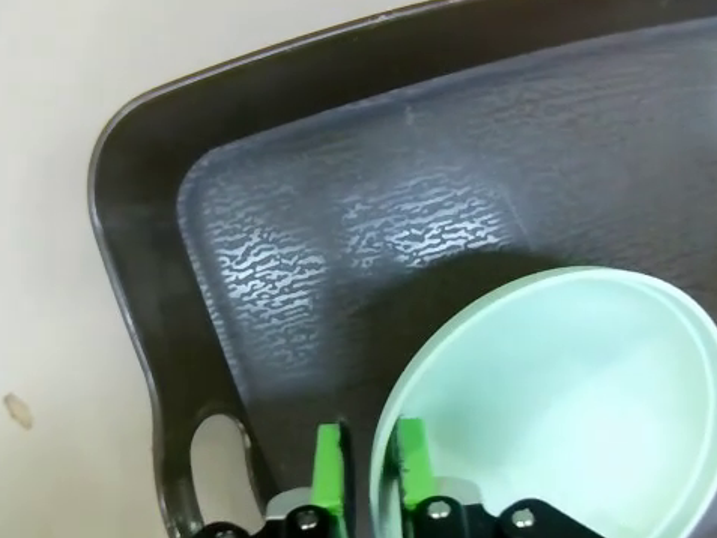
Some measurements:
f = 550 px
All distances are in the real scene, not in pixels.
how far point 689,444 from point 302,406
Tell me briefly.
Answer: The distance of point 689,444 from point 302,406 is about 5.1 inches.
Can you tell if point 302,406 is closer to the camera than point 689,444? True or false?
Answer: false
Is point 98,487 more remote from the camera than point 481,24? True or false?
Answer: true
Is point 662,129 less than 3 inches from the camera? True or false?
Answer: false
